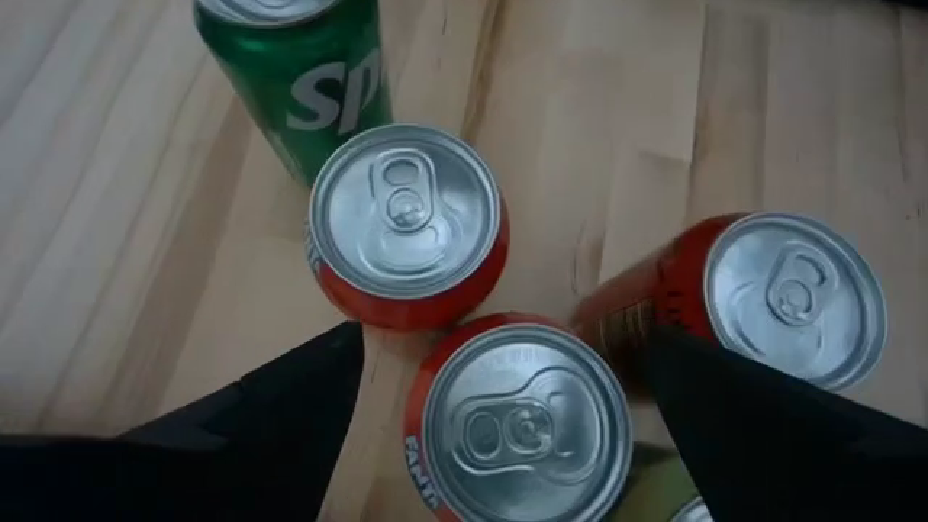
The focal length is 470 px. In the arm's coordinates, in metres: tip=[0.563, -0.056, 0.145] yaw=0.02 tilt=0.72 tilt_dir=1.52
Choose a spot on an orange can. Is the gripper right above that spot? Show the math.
Orange can: at (524, 421)
Where the gripper would land: (502, 358)
Error right in the picture ≈ 0.005 m
Error up in the picture ≈ -0.015 m
Picture right, in the arm's axes = (cos(yaw), sin(yaw)) = (cos(0.02), sin(0.02)) = (1.000, 0.020)
Picture up, in the arm's axes = (-sin(yaw), cos(yaw)) = (-0.020, 1.000)
Move = error right * picture right + error up * picture up = 0.005 * (1.000, 0.020) + (-0.015) * (-0.020, 1.000) = (0.005, -0.015) m
Goal = tip + move = (0.563, -0.056) + (0.005, -0.015) = (0.568, -0.071) m
Distance to move = sqrt(0.005^2 + (-0.015)^2) = 0.016 m
Lined up (within 0.02 m)? 0.016 < 0.02, so yes
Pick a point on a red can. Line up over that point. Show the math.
Red can: at (406, 225)
Where the gripper would land: (502, 358)
Error right in the picture ≈ -0.027 m
Error up in the picture ≈ 0.038 m
Picture right, in the arm's axes = (cos(yaw), sin(yaw)) = (cos(0.02), sin(0.02)) = (1.000, 0.020)
Picture up, in the arm's axes = (-sin(yaw), cos(yaw)) = (-0.020, 1.000)
Move = error right * picture right + error up * picture up = -0.027 * (1.000, 0.020) + 0.038 * (-0.020, 1.000) = (-0.028, 0.037) m
Goal = tip + move = (0.563, -0.056) + (-0.028, 0.037) = (0.535, -0.019) m
Distance to move = sqrt((-0.028)^2 + 0.037^2) = 0.046 m
Lined up before moving (within 0.02 m)? 0.046 >= 0.02, so no
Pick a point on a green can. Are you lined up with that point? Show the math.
Green can: at (297, 65)
Where the gripper would land: (502, 358)
Error right in the picture ≈ -0.069 m
Error up in the picture ≈ 0.102 m
Picture right, in the arm's axes = (cos(yaw), sin(yaw)) = (cos(0.02), sin(0.02)) = (1.000, 0.020)
Picture up, in the arm's axes = (-sin(yaw), cos(yaw)) = (-0.020, 1.000)
Move = error right * picture right + error up * picture up = -0.069 * (1.000, 0.020) + 0.102 * (-0.020, 1.000) = (-0.071, 0.101) m
Goal = tip + move = (0.563, -0.056) + (-0.071, 0.101) = (0.492, 0.045) m
Distance to move = sqrt((-0.071)^2 + 0.101^2) = 0.123 m
Lined up (within 0.02 m)? 0.123 >= 0.02, so no
